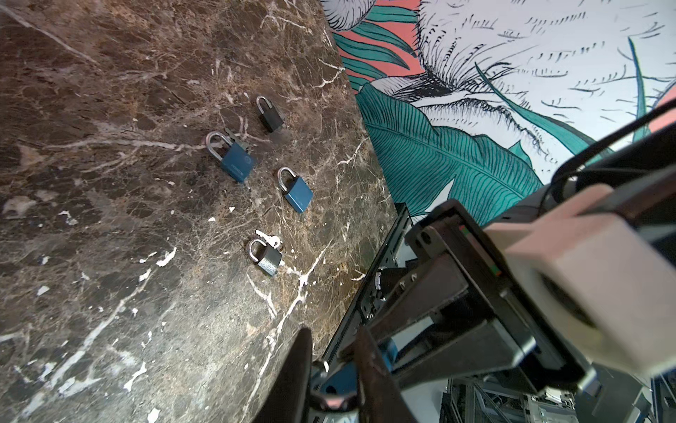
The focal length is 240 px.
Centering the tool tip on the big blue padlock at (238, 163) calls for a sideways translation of 11.4 centimetres left.
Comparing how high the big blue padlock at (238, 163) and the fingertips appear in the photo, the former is higher.
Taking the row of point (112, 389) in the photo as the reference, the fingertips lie above it.
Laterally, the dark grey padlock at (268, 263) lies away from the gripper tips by 7.9 centimetres left.
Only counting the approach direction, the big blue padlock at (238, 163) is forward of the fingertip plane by 23.2 centimetres.
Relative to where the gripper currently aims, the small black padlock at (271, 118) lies 8.7 centimetres left and 3.4 centimetres up.
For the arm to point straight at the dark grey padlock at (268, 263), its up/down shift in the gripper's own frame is 11.8 centimetres down.
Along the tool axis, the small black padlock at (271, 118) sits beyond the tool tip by 32.2 centimetres.
